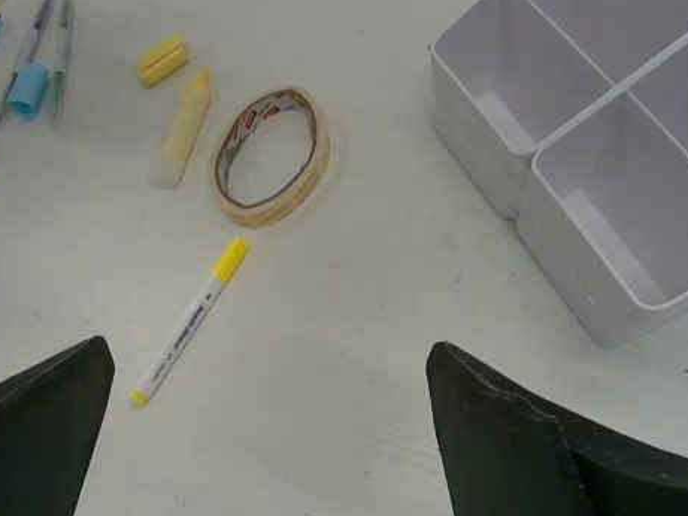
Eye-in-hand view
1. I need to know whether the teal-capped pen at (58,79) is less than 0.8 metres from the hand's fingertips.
Yes
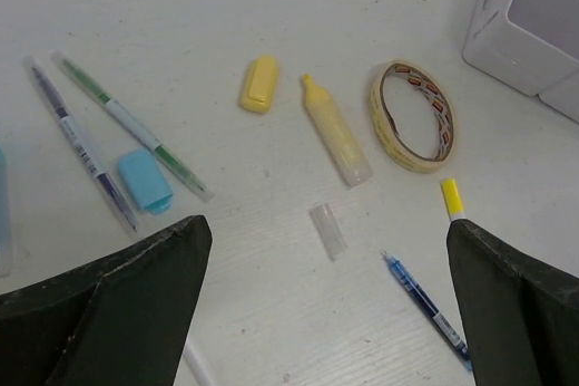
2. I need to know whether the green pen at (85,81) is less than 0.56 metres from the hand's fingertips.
Yes
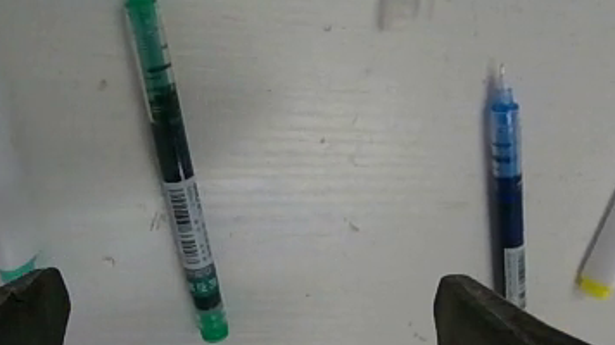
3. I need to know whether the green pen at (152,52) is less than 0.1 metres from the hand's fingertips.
Yes
